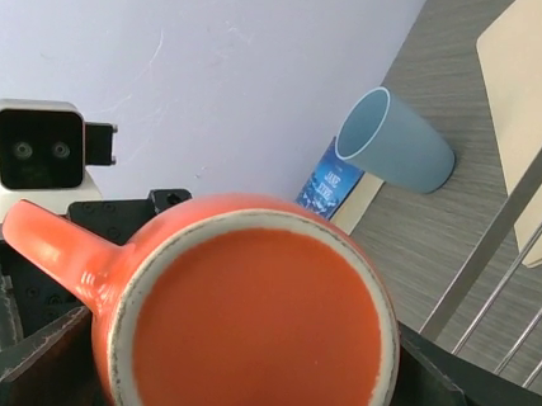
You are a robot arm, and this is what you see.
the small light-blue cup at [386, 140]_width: 66 mm
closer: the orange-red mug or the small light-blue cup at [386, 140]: the orange-red mug
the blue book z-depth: 660 mm
